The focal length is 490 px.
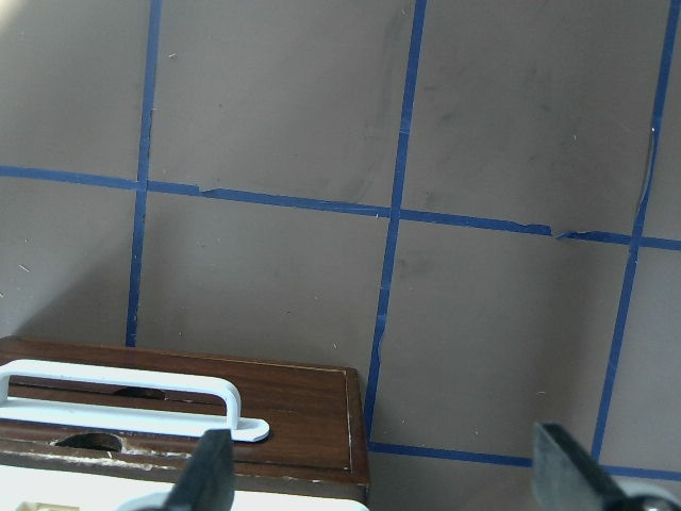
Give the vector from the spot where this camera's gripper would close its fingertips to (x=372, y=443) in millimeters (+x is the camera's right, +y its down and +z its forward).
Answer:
(19, 128, 334)

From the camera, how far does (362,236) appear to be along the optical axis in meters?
0.471

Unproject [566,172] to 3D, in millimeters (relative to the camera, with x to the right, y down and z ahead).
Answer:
(211, -80, 465)

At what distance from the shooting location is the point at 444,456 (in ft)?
1.626

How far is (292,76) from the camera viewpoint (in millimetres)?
454

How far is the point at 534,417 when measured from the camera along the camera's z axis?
0.492 m

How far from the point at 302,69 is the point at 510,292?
0.941 feet

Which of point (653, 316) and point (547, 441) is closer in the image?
point (547, 441)

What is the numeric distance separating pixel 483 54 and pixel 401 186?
0.141 m

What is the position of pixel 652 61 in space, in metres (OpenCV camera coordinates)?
(0.287, -0.181, 0.454)

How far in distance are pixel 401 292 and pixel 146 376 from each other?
243 millimetres

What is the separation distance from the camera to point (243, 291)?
0.476 meters

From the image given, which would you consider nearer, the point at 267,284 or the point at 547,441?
the point at 547,441

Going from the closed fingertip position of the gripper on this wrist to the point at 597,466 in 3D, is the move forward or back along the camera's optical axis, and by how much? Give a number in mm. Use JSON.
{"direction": "back", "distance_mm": 41}

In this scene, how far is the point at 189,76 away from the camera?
454 millimetres

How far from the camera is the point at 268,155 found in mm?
462

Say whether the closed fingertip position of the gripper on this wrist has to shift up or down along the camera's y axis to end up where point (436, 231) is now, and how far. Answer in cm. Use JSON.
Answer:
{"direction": "up", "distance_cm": 8.2}

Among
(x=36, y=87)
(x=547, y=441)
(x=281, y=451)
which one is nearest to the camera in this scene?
(x=547, y=441)

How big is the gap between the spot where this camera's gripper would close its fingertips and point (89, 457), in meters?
0.206

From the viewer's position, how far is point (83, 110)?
0.457 m

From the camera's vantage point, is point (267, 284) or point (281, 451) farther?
point (267, 284)

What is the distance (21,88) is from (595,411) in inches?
24.84

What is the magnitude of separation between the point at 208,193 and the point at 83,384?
0.196m

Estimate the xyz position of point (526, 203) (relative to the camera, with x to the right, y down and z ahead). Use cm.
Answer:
(17.4, -5.1, 46.8)

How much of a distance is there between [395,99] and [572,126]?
16.8 cm

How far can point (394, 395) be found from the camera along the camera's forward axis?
488 mm

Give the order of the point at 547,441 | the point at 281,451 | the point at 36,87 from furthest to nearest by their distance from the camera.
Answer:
the point at 36,87
the point at 281,451
the point at 547,441
